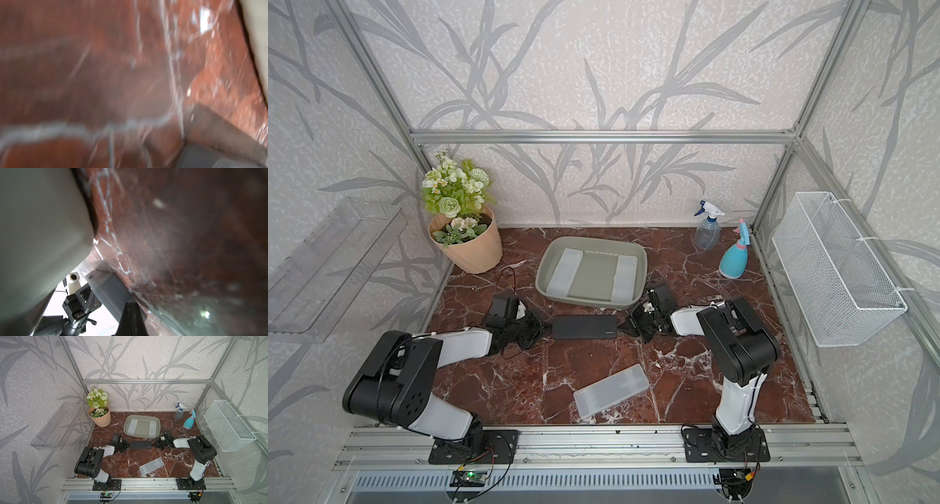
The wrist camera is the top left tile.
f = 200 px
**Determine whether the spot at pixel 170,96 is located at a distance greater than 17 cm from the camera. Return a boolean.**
False

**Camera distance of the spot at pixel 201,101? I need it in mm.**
About 105 mm

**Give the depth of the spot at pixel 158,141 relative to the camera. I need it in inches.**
About 3.7 in

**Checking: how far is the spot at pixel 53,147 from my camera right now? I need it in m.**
About 0.065 m

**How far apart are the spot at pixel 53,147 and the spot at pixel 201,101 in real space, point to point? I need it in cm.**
About 7.3 cm

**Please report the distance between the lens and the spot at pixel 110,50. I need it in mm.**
About 66 mm

